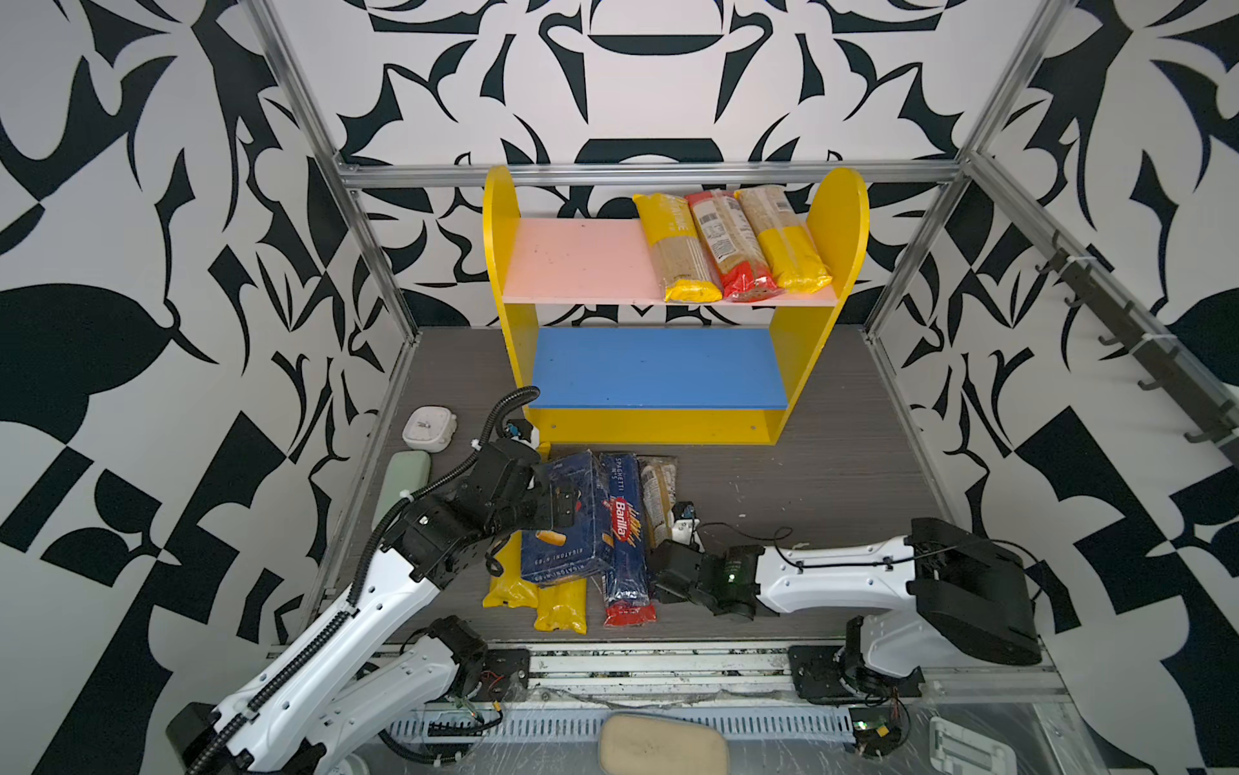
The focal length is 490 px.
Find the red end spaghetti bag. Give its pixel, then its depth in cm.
(734, 247), 72.9 cm
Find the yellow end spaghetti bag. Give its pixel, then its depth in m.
(795, 259), 0.719 m
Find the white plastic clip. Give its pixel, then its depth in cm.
(954, 749), 67.7 cm
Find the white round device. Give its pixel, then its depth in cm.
(427, 428), 100.1 cm
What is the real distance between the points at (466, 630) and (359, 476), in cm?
50.8
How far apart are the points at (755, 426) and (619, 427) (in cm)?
28.9
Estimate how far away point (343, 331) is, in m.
1.010
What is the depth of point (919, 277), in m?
1.101
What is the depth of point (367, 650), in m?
0.447
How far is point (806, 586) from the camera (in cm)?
53.1
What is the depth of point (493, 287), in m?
0.692
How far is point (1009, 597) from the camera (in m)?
0.453
